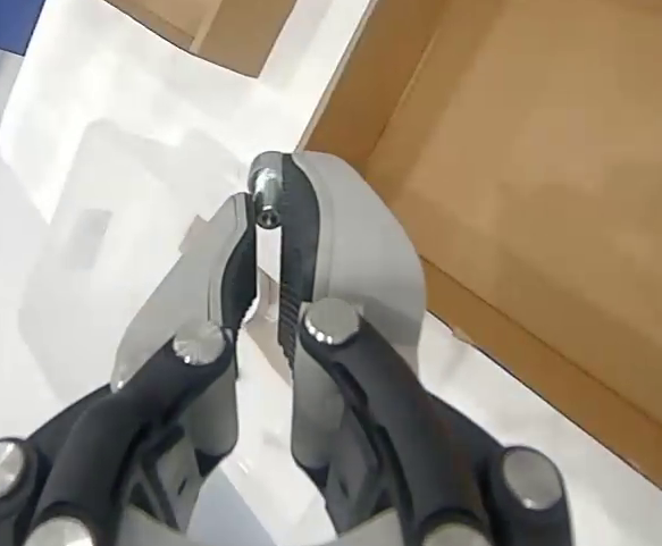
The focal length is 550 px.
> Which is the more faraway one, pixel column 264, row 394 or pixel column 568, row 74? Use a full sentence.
For pixel column 264, row 394 versus pixel column 568, row 74, the deeper object is pixel column 264, row 394.
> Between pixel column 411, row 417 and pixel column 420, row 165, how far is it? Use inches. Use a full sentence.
The vector from pixel column 420, row 165 to pixel column 411, row 417 has a length of 10.9 in.
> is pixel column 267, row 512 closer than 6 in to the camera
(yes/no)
no
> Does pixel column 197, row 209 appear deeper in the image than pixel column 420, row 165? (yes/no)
yes
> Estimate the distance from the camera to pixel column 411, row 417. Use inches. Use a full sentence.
From the look of it, pixel column 411, row 417 is 3.2 in from the camera.
